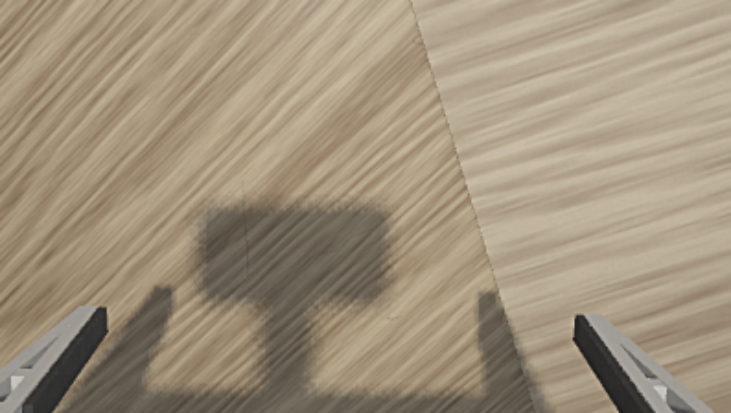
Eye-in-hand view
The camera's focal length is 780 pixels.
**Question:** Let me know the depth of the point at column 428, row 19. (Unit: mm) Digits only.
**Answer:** 274

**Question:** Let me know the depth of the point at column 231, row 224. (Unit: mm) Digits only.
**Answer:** 294

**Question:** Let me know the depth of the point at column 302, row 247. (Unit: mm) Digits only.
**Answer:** 298

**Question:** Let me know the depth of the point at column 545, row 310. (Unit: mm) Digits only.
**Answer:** 309

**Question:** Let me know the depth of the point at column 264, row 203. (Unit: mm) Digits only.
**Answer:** 292

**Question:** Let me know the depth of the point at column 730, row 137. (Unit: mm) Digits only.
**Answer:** 293

